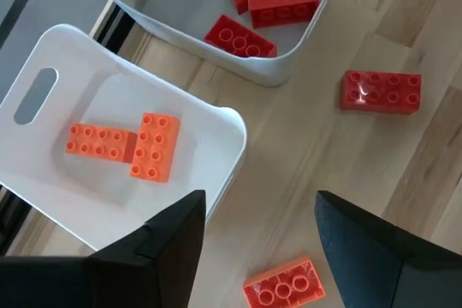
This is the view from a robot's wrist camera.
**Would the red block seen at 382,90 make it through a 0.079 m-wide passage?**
Yes

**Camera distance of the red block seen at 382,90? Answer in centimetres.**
Roughly 24.1 cm

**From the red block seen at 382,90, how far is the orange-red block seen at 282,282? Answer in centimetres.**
Roughly 18.7 cm

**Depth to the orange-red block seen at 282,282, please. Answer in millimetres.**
Roughly 233 mm

